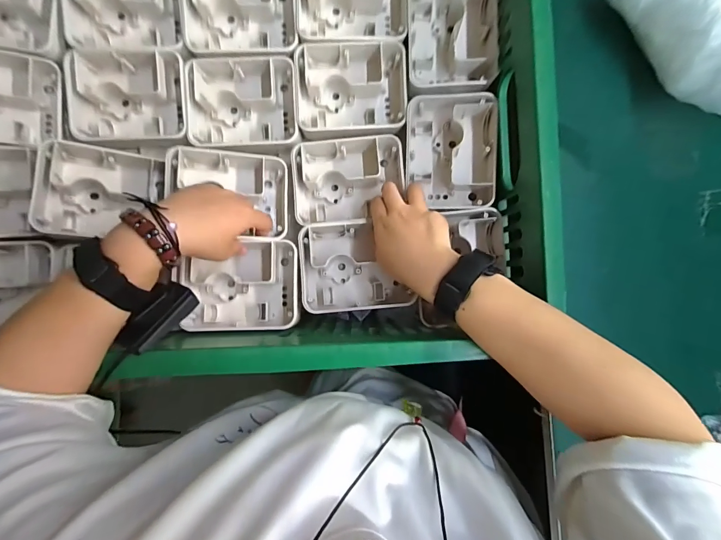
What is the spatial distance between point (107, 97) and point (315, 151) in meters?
0.252

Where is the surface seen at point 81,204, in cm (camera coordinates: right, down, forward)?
(-30.9, -7.3, 40.7)

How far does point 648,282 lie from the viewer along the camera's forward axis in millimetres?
426

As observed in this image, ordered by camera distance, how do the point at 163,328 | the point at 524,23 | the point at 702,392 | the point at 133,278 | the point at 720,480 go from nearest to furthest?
the point at 720,480 → the point at 133,278 → the point at 163,328 → the point at 524,23 → the point at 702,392

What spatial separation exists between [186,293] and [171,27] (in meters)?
0.337

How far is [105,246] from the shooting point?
0.293m

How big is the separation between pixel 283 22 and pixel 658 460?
1.808ft

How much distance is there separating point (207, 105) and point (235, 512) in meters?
0.417

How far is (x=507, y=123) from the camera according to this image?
425 millimetres

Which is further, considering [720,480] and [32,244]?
[32,244]

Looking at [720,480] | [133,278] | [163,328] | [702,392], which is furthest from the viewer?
[702,392]

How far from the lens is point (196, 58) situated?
16.65 inches

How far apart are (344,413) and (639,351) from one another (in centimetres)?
35.9

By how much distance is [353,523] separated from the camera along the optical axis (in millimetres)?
198

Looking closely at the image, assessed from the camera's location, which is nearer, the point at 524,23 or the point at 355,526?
the point at 355,526

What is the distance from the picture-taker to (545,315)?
11.63 inches

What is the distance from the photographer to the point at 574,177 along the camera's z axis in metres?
0.435

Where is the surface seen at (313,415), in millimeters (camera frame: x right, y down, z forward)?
(-35, 109, 277)

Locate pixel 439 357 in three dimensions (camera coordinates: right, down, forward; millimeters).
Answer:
(71, 79, 330)

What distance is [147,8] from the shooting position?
42.5 cm

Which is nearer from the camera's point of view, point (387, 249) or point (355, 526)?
point (355, 526)

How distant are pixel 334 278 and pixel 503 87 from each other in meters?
0.295

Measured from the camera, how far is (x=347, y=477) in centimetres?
22.4
